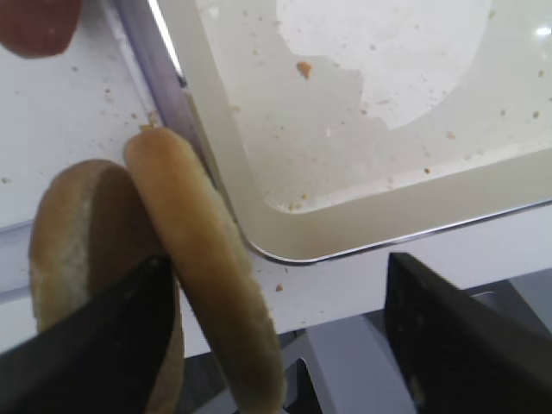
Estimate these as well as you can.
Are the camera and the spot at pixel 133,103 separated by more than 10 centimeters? yes
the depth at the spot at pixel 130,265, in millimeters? 124 millimeters, roughly.
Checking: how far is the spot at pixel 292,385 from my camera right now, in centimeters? About 41.3 centimeters.
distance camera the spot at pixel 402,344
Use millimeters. About 105 millimeters from the camera.
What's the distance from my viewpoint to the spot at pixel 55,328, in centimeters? It's 8.0 centimeters away.
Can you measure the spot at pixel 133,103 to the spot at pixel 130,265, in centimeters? Around 7.0 centimeters, point to point.
